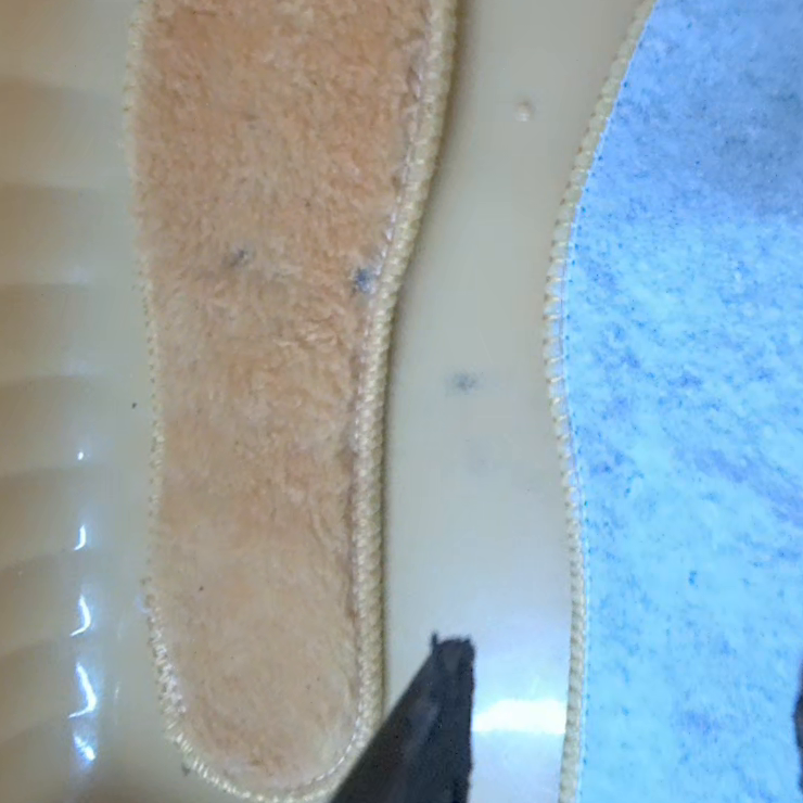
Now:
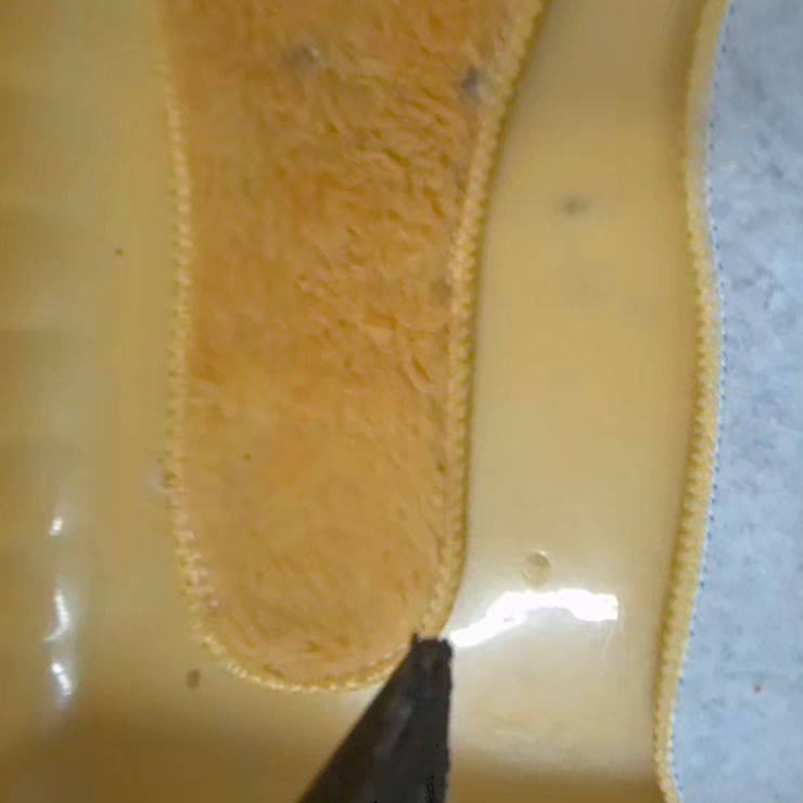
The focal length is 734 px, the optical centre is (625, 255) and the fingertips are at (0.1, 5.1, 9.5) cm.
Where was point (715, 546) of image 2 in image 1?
[593, 726]
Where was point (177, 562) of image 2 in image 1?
[156, 671]
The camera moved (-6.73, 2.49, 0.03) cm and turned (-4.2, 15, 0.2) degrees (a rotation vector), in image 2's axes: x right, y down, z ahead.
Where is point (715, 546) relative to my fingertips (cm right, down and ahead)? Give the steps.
Match in image 1: (593, 726)
Lens distortion: small
Without the rotation = (593, 726) rotated by (4.2, -15, -0.2) degrees = (401, 673)
Disparity in x = 401 − 715 = -314 px
Pixels from centre = 401 − 625 = -224 px
Depth = (focal length × move right − pixels from centre × move ahead) ÷ disparity = (734 × (-6.73) − (-224) × 0.03) ÷ (-314) = (-4939.82 − (-6.72)) ÷ (-314) = -4933.1 ÷ (-314) = 15.7 cm
Right of the camera ≈ 1.9 cm
Down from the camera ≈ 5.8 cm
Offset = (right, down, depth) − fingertips = (1.9, 5.8, 15.7) − (0.1, 5.1, 9.5) = (1.8, 0.7, 6.2) cm
Between the fingers? no
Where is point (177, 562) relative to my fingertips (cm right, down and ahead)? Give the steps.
Match in image 1: (156, 671)
Lens distortion: small
Without the rotation = (156, 671) rotated by (4.2, -15, -0.2) degrees = (-144, 694)
Disparity in x = -144 − 177 = -321 px
Pixels from centre = -144 − 625 = -769 px
Depth = (focal length × move right − pixels from centre × move ahead) ÷ disparity = (734 × (-6.73) − (-769) × 0.03) ÷ (-321) = (-4939.82 − (-23.07)) ÷ (-321) = -4916.75 ÷ (-321) = 15.3 cm
Right of the camera ≈ -9.4 cm
Down from the camera ≈ 6.0 cm
Offset = (right, down, depth) − fingertips = (-9.4, 6.0, 15.3) − (0.1, 5.1, 9.5) = (-9.5, 0.9, 5.8) cm
Between the fingers? no
